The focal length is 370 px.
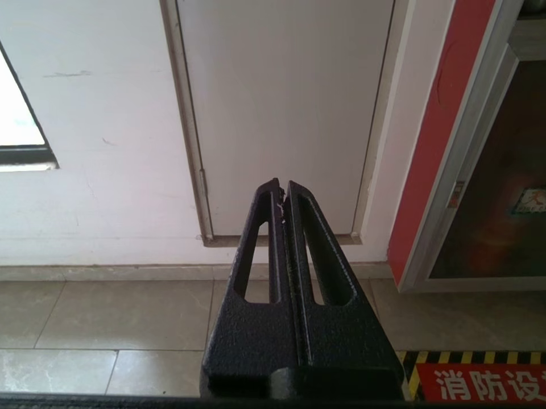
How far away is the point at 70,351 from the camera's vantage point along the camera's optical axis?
1205 millimetres

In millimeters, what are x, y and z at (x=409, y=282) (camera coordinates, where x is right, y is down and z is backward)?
(429, 243, -1175)

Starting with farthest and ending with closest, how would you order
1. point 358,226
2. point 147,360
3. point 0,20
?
1. point 358,226
2. point 147,360
3. point 0,20

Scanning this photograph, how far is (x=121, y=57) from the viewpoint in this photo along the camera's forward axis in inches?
35.28

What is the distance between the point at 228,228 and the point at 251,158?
0.317 meters

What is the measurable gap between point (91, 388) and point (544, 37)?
4.757ft

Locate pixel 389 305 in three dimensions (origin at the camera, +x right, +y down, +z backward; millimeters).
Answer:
(419, 366, -1345)

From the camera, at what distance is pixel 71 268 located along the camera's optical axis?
1.387 meters

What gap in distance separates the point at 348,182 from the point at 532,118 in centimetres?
50.5

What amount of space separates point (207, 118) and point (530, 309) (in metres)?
1.286

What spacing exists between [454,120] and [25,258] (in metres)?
1.523

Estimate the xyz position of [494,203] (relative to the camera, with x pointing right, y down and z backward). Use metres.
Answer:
(0.574, -0.003, -0.983)

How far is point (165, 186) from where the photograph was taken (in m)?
1.155

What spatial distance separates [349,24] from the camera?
2.941ft

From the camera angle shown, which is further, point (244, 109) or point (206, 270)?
point (206, 270)

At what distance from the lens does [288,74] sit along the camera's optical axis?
0.969 m

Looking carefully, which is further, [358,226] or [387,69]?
[358,226]

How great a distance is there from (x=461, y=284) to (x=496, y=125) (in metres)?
0.570

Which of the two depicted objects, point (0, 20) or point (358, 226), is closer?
point (0, 20)

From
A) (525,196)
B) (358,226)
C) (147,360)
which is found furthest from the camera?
(358,226)

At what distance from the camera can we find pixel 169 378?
3.759 feet

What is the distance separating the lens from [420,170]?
1.037 metres

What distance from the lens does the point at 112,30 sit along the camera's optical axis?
85.5cm
